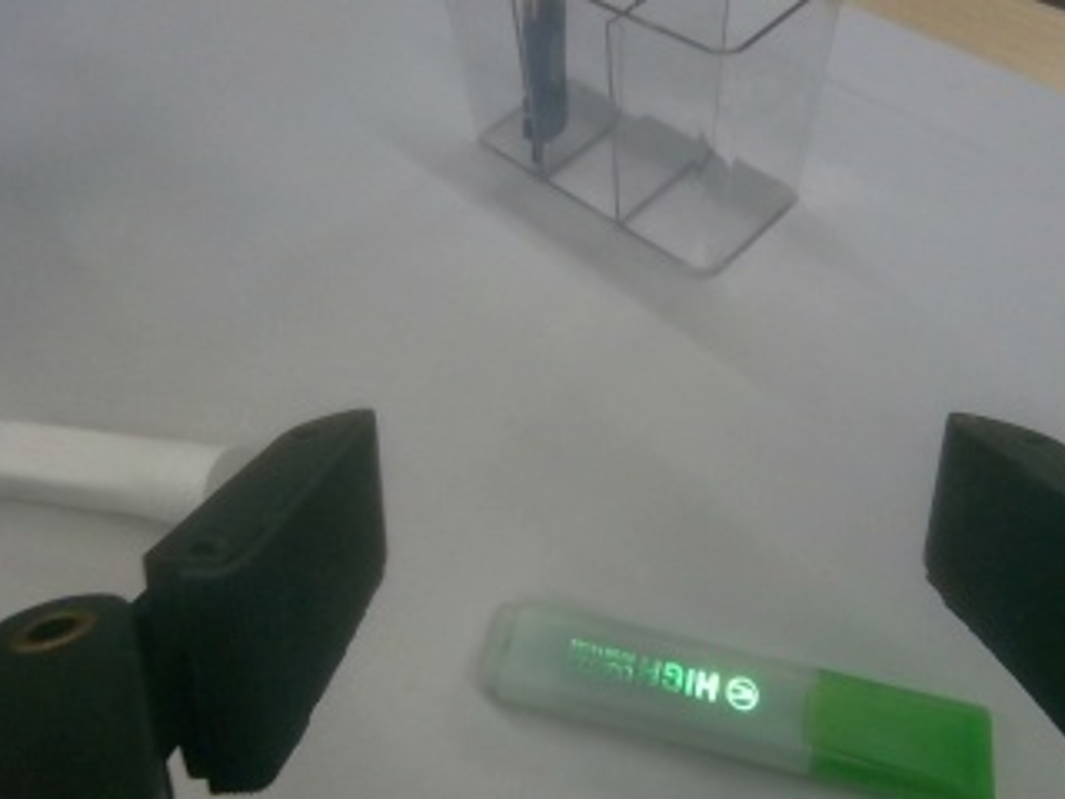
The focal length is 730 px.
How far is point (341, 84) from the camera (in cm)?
34.0
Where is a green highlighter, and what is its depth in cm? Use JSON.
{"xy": [850, 730], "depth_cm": 16.4}
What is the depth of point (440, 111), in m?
0.324
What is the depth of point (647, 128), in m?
0.225
